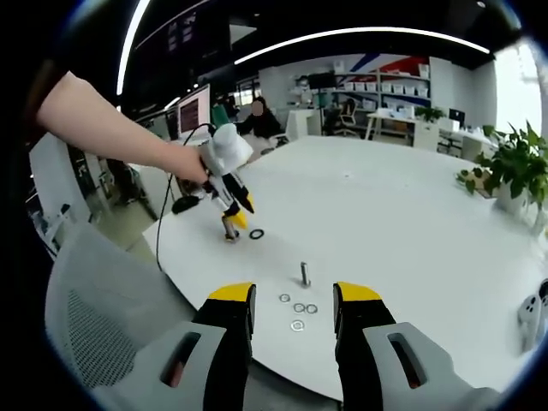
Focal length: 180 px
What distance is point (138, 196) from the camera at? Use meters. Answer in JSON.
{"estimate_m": 2.85}
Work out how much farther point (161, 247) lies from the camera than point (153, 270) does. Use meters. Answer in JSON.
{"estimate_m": 0.07}
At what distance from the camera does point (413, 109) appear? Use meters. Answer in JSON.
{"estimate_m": 2.21}
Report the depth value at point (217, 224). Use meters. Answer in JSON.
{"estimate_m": 0.48}
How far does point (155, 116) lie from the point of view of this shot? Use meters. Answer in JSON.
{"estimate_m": 4.12}
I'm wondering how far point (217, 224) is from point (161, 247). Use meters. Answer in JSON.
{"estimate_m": 0.19}
